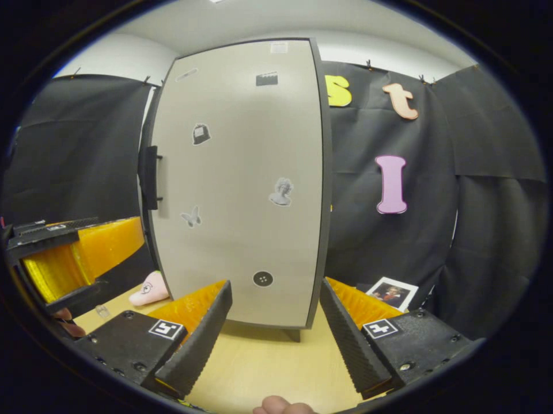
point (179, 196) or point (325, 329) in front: Point (179, 196)
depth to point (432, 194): 64 cm
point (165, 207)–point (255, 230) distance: 17 cm
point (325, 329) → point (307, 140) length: 52 cm
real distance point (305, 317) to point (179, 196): 33 cm
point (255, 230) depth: 27 cm
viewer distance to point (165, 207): 28 cm
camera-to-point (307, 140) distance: 25 cm
